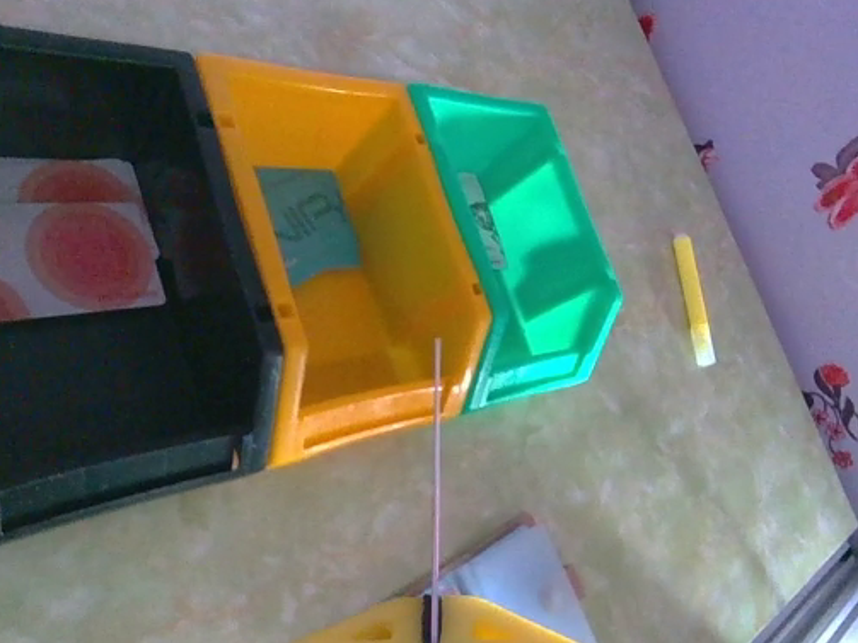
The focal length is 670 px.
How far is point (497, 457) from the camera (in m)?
0.428
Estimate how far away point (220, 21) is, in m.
0.405
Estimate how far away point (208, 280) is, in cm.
28.8
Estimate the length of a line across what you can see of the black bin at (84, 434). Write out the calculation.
Real span ≈ 18.2 cm
Opposite edges: (23, 31), (127, 502)
Span in the image = √((127 - 23)² + (502 - 31)²) = 482 px
